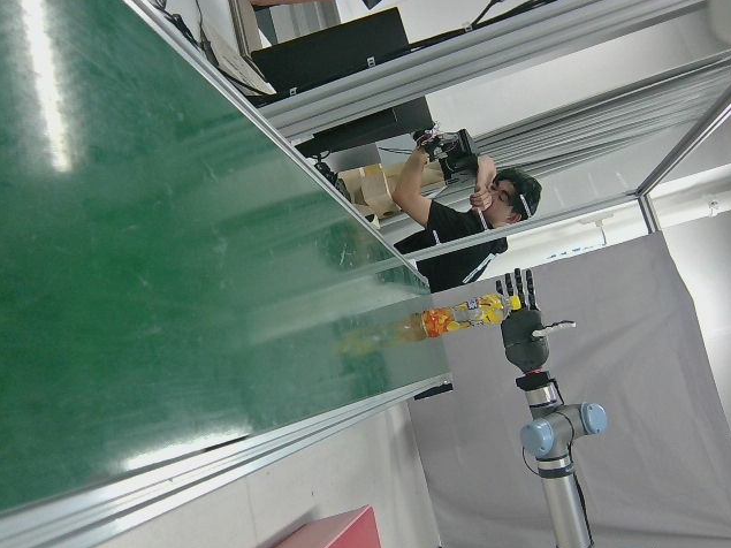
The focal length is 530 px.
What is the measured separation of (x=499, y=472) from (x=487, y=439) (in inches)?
4.14

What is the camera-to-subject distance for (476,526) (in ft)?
5.458

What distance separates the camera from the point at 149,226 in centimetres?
25.0

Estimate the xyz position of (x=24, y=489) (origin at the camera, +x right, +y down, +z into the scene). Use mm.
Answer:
(-101, 64, 157)

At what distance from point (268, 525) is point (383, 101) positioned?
23.23 inches

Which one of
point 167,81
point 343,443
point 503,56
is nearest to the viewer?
point 167,81

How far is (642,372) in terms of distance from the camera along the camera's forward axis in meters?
1.604

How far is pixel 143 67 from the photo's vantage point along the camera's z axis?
0.286 m

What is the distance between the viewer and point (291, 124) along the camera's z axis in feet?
2.407

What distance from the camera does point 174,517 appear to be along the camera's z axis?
536 millimetres

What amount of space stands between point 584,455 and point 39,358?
5.629 ft

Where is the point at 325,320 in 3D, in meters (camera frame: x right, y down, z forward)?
(-0.037, 0.043, 0.495)

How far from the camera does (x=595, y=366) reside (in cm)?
163.7

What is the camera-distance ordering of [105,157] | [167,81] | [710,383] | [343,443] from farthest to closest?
[710,383]
[343,443]
[167,81]
[105,157]

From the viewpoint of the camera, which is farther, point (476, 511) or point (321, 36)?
point (476, 511)

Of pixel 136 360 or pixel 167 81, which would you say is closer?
pixel 136 360

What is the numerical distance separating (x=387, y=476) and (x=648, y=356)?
0.892 m

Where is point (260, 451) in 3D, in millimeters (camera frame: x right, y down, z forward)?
(-61, 103, 309)

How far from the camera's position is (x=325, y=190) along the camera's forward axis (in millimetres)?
653

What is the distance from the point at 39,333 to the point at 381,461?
3.988ft

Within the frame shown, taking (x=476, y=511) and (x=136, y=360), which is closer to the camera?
(x=136, y=360)

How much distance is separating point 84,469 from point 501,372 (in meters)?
1.627

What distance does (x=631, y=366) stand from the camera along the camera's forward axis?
1.613 meters
